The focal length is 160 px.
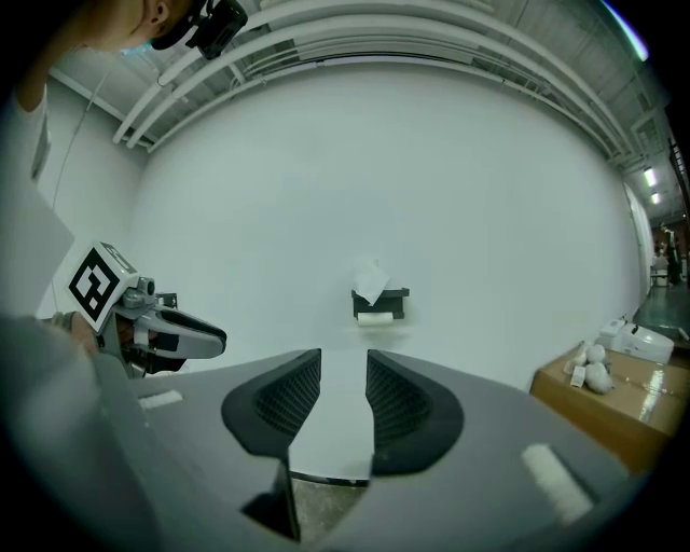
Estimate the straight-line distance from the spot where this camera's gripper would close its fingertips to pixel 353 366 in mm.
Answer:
501

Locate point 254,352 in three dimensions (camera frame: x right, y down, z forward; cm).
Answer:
(-35.2, 32.0, 56.5)

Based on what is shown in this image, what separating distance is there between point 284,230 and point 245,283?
26.0 cm

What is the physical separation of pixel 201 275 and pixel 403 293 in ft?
2.81

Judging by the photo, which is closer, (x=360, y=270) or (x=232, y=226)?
(x=360, y=270)

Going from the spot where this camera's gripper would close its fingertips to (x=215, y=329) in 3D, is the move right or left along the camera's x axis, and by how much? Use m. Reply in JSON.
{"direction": "left", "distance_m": 0.169}

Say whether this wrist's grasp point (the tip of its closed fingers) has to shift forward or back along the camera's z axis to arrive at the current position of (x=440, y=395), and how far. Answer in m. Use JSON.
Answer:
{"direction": "back", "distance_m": 0.054}

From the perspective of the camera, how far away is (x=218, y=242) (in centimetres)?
61.7

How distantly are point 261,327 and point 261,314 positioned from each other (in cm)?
5.1

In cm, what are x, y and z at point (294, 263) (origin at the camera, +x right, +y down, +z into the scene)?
(-17.4, -3.0, 56.8)

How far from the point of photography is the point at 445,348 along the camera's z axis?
1.599ft

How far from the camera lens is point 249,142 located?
0.65 metres

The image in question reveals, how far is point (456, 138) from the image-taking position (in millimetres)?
523

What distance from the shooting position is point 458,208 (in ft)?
1.68

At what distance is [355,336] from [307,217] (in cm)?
45.7

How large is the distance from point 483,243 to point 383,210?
39.9 centimetres

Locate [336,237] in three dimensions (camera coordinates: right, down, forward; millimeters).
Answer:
(-23, -119, 557)

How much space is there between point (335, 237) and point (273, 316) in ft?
1.21

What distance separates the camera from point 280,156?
23.99 inches

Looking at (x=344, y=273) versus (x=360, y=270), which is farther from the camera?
(x=344, y=273)

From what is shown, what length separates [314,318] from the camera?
0.55 metres

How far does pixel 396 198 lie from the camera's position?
0.54m

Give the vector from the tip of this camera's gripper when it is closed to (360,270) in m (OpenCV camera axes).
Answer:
(0.057, -0.059, 0.366)

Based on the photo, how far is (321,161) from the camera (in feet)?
1.91

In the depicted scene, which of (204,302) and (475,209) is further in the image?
(204,302)
